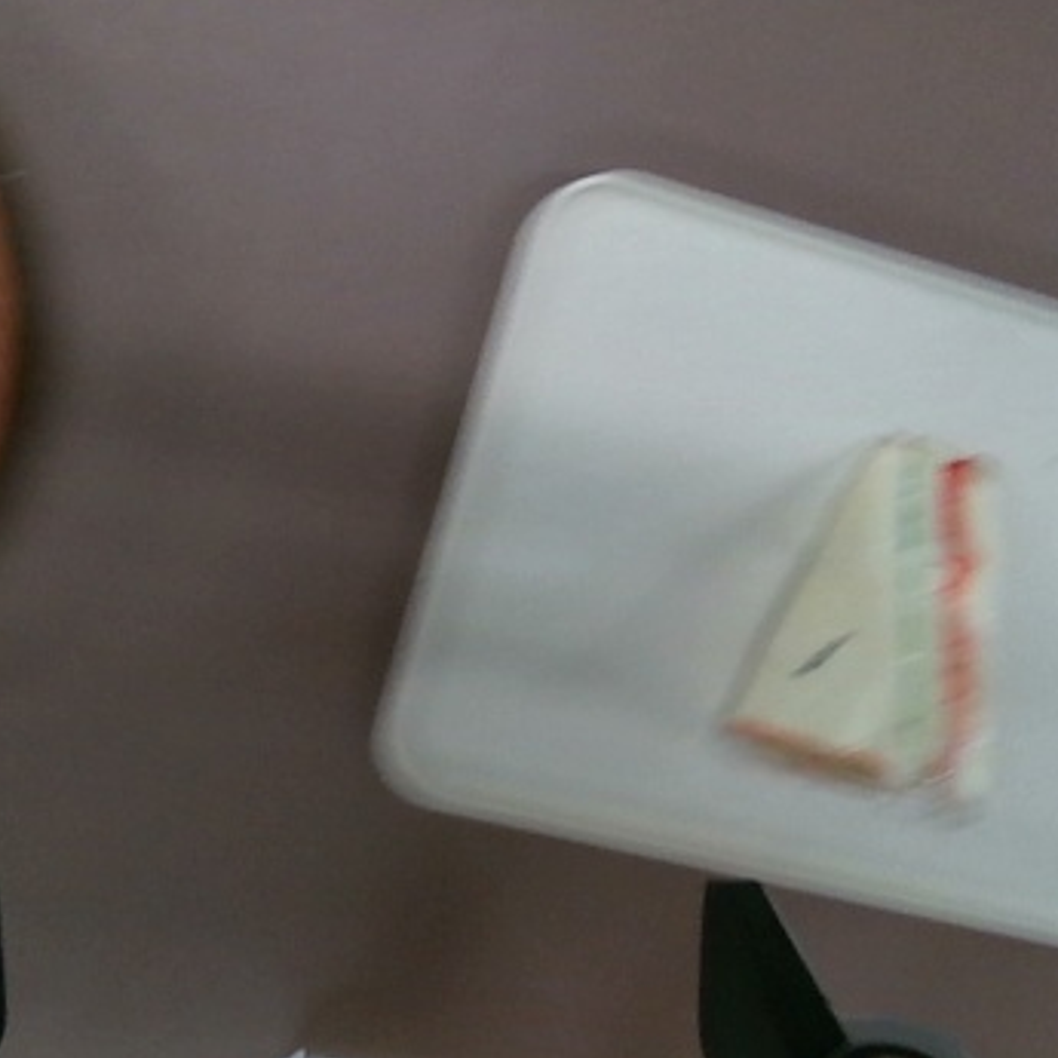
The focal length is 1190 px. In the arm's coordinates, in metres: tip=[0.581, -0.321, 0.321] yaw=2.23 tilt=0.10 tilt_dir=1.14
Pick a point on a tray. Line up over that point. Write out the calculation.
Tray: pixel (630, 372)
Where the gripper would land: (378, 447)
Error right in the picture: about 0.098 m
Error up in the picture: about 0.029 m
Picture right, in the arm's axes = (cos(yaw), sin(yaw)) = (cos(2.23), sin(2.23)) = (-0.612, 0.790)
Picture up, in the arm's axes = (-sin(yaw), cos(yaw)) = (-0.790, -0.612)
Move = error right * picture right + error up * picture up = 0.098 * (-0.612, 0.790) + 0.029 * (-0.790, -0.612) = (-0.083, 0.060) m
Goal = tip + move = (0.581, -0.321) + (-0.083, 0.060) = (0.498, -0.261) m
Length of the move = sqrt((-0.083)^2 + 0.060^2) = 0.102 m
Lined up before the move (within 0.02 m)? 0.102 >= 0.02, so no
